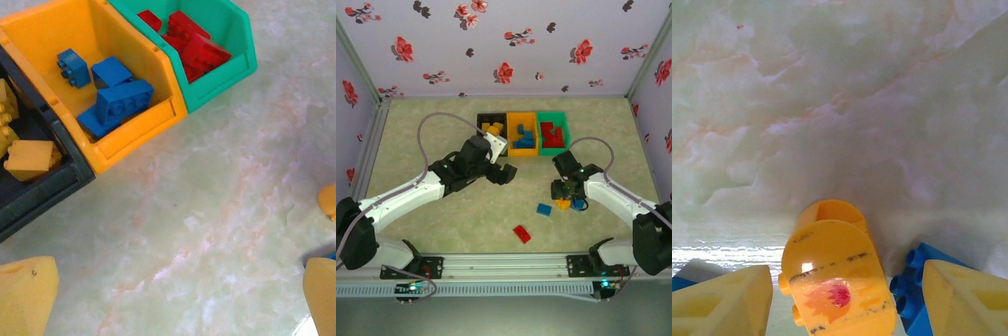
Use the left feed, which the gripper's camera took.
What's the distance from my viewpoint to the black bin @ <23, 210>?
10 in
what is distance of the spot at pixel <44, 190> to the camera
10 in
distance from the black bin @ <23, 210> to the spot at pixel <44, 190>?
1 in
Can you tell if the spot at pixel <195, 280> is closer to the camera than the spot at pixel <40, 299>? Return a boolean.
false
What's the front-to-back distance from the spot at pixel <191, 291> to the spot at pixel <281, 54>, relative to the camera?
6 in
